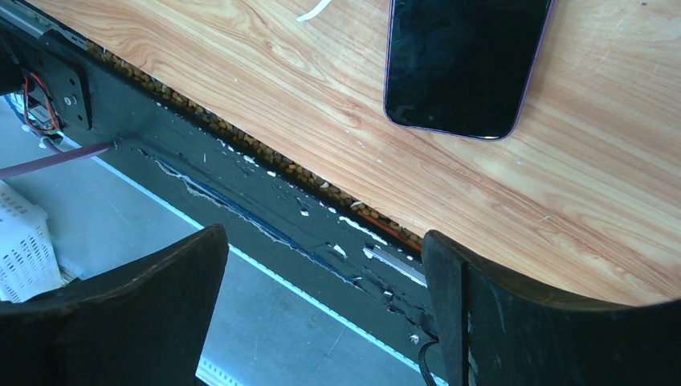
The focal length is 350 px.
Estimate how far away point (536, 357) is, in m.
0.062
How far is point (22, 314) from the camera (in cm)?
5.4
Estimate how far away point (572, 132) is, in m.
0.174
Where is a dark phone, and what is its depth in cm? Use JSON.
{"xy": [466, 64], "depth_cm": 17.0}
